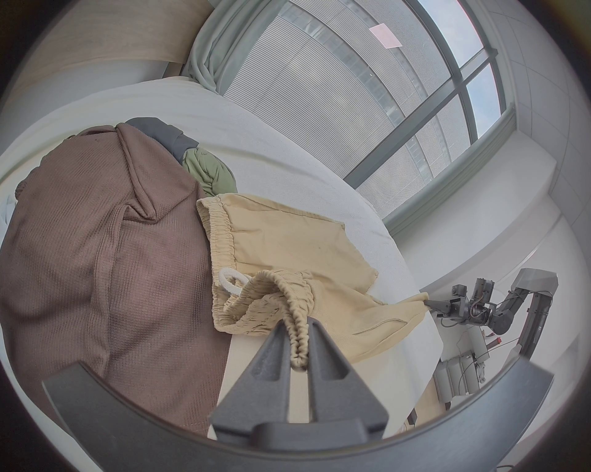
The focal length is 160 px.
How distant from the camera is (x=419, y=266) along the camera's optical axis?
1.623 m

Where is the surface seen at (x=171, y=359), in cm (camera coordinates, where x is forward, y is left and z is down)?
(9.5, 10.9, 10.9)

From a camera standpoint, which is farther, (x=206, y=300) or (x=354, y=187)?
(x=354, y=187)

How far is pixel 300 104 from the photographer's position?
94.9 centimetres

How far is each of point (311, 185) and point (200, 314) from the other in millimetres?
590

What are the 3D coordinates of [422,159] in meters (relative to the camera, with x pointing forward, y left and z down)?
(1.284, -1.330, -0.804)

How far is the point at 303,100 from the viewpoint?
929 mm

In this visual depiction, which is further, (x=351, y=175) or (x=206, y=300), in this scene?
(x=351, y=175)

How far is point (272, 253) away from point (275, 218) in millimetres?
101

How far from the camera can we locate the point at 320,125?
43.09 inches

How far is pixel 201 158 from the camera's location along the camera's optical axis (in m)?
0.230

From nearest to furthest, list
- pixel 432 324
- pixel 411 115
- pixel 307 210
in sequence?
pixel 307 210, pixel 432 324, pixel 411 115

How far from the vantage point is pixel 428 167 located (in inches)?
53.66

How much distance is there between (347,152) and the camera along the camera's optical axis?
130.9cm

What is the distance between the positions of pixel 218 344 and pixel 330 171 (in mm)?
1225

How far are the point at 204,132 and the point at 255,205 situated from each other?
29.2 cm

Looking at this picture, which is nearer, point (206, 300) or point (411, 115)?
point (206, 300)

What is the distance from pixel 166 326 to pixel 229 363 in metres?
0.077

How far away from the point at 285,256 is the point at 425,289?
87.34 inches

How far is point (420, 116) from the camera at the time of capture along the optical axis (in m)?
0.949

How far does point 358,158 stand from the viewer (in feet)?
4.466

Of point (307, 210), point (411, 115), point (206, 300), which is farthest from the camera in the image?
point (411, 115)

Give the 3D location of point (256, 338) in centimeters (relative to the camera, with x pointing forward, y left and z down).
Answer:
(17.3, 4.8, 12.6)
